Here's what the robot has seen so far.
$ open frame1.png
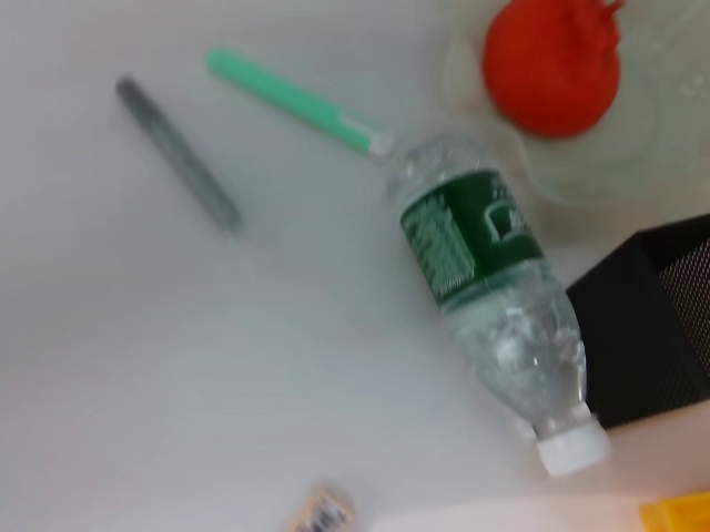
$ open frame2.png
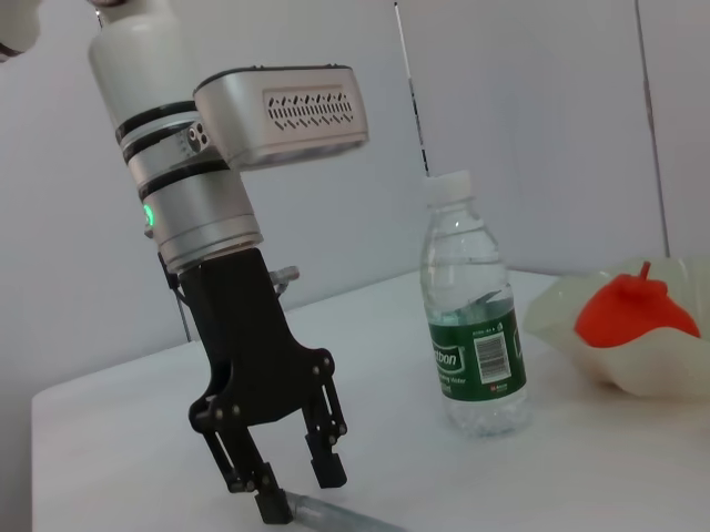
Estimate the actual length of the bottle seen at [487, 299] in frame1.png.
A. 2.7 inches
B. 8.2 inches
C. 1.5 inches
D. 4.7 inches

B

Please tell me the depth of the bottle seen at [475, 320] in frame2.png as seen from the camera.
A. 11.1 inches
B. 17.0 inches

B

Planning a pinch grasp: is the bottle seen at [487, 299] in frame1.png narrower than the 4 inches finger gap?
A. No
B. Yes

B

